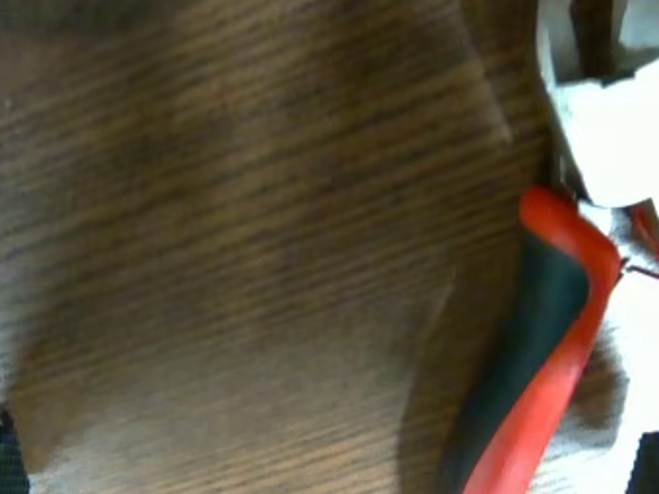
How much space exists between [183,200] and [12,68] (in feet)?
0.084

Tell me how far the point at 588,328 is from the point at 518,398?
0.014 metres

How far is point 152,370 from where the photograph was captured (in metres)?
0.093

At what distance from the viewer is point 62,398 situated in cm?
9.5

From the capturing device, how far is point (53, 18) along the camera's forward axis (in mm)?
72

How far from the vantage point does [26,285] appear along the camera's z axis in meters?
0.086

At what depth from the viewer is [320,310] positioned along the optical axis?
0.296ft

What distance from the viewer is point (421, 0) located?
2.87 inches

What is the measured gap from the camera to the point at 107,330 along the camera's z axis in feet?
0.296

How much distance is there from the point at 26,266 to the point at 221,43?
0.041 meters

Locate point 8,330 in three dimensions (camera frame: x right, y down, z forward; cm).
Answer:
(-4.6, 1.2, 8.9)

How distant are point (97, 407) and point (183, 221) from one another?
0.034m

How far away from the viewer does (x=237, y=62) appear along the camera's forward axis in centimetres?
7.5

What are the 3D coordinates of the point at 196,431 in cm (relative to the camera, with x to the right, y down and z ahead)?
(-2.1, 2.9, 9.9)

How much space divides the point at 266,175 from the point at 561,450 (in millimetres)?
67

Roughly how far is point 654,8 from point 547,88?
0.046 ft

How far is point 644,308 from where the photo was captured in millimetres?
93

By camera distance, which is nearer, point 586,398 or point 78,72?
point 78,72

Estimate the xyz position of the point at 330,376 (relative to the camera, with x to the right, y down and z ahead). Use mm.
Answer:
(0, 20, 96)

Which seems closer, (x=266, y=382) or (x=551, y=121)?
(x=551, y=121)
